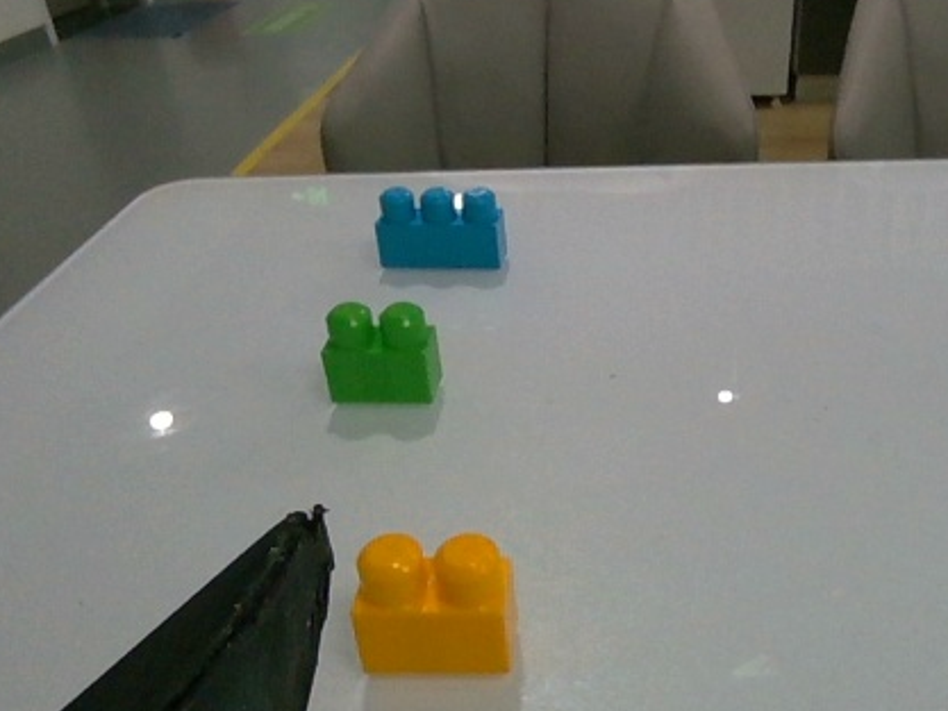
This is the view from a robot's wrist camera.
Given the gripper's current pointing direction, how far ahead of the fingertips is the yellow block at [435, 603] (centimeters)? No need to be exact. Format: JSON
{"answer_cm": 18}
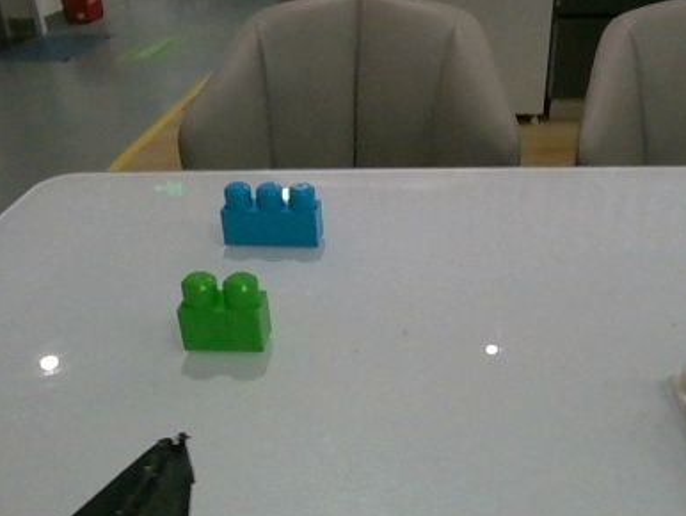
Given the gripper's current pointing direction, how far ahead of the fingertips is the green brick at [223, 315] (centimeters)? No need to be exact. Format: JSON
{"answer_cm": 37}
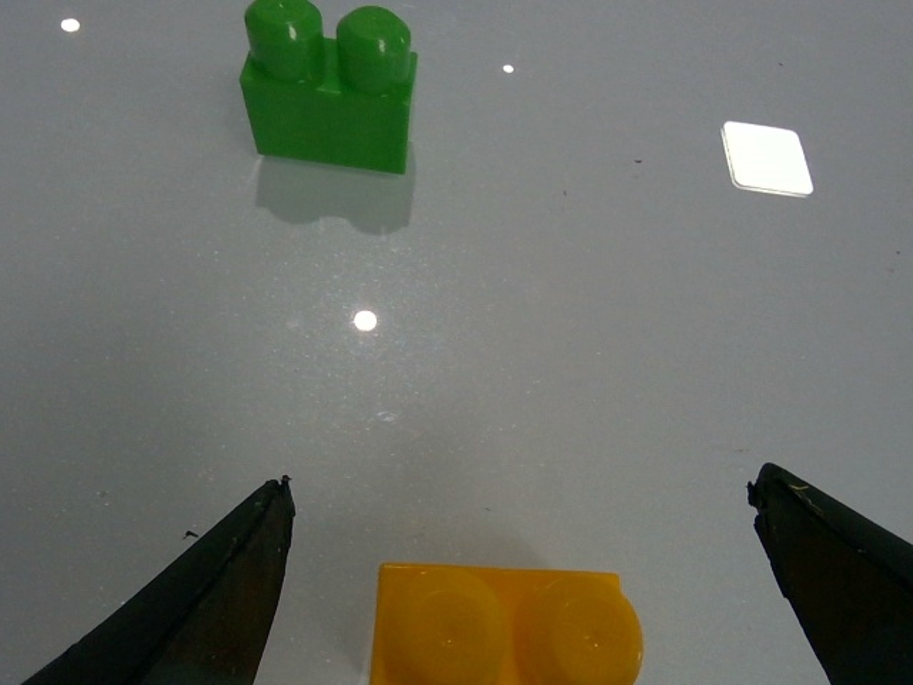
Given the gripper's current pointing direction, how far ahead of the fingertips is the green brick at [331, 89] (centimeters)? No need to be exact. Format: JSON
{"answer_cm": 15}
